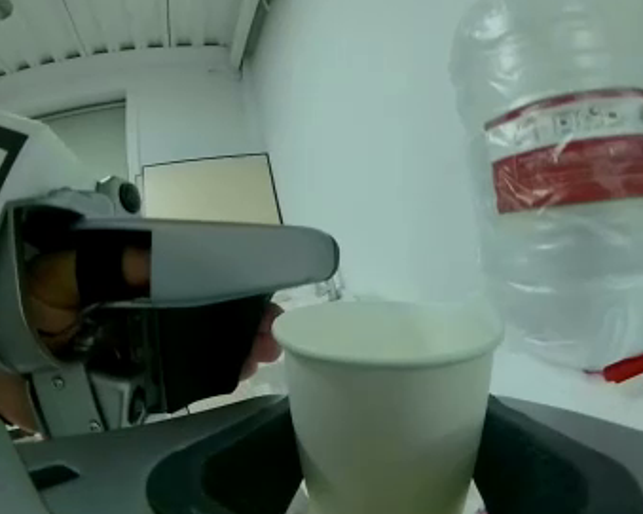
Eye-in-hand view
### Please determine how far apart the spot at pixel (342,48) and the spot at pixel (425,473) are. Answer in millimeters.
They're about 1182mm apart.

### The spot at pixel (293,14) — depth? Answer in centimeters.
Looks like 126.8cm.

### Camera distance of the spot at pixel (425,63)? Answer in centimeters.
It's 58.5cm away.

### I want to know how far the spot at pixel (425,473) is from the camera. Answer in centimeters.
It's about 6.2cm away.

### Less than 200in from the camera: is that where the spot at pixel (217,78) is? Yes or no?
Yes

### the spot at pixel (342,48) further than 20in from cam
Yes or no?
Yes

